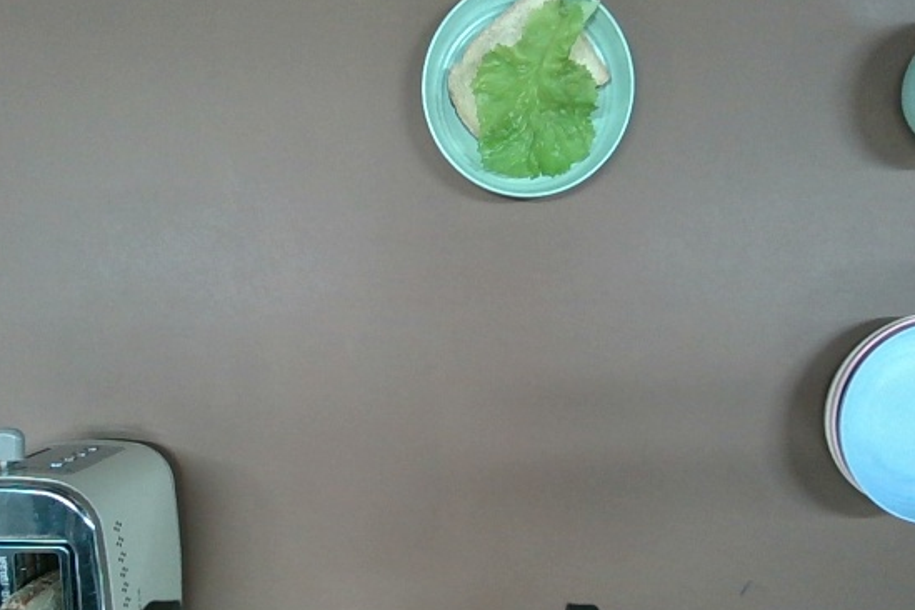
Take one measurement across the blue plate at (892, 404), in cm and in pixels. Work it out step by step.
Actual size ≈ 17.0 cm
Edge pixels: (889, 339), (889, 512)
Size in the image = 512 − 339 = 173 px
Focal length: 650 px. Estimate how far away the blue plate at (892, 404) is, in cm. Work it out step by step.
Distance from the camera = focal length × actual size / size in the image = 650 × 17.0 / 173 = 63.9 cm
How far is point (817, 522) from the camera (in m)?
0.677
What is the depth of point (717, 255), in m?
0.640
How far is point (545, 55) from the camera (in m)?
0.587
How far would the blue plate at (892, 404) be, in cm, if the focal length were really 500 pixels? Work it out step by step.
Distance from the camera = focal length × actual size / size in the image = 500 × 17.0 / 173 = 49.1 cm
